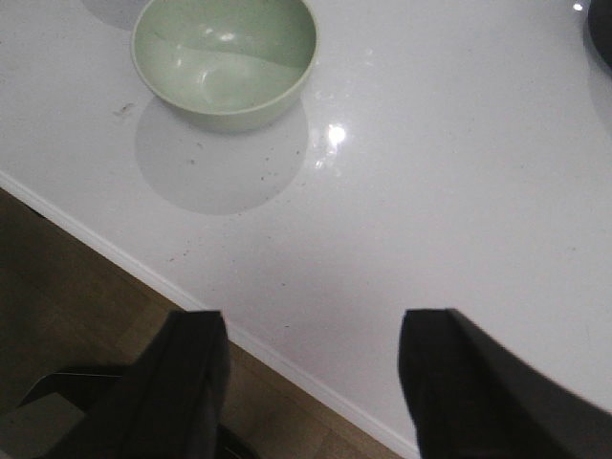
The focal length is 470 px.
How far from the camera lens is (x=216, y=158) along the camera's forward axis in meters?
0.366

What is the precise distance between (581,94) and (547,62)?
0.040 metres

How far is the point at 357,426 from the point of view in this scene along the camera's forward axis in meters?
0.297

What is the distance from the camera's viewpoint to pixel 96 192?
0.351 meters

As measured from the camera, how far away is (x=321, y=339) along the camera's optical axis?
314 millimetres

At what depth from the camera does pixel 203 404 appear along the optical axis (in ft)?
0.282

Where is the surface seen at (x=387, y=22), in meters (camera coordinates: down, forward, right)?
(-0.176, 0.425, 0.076)

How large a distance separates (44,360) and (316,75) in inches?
36.29

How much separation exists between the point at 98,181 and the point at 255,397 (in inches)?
27.85

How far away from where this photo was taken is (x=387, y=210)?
13.86 inches

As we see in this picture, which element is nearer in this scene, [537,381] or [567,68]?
[537,381]

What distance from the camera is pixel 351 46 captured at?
1.355ft

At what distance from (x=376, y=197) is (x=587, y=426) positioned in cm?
29.2

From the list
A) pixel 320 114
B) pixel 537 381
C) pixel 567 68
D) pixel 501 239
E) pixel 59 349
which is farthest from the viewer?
pixel 59 349

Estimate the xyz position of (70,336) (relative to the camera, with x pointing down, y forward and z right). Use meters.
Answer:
(0.254, 1.024, -0.501)

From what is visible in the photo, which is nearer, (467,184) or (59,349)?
(467,184)

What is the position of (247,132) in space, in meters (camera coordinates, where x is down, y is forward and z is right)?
(-0.069, 0.375, -0.044)

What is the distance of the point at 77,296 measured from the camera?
3.468 ft

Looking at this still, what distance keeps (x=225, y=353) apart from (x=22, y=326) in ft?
3.647

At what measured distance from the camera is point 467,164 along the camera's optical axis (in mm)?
370

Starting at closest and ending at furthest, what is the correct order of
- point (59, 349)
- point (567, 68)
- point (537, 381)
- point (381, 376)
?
point (537, 381) → point (381, 376) → point (567, 68) → point (59, 349)

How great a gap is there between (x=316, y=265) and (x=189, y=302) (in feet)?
0.297

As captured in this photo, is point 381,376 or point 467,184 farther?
point 467,184
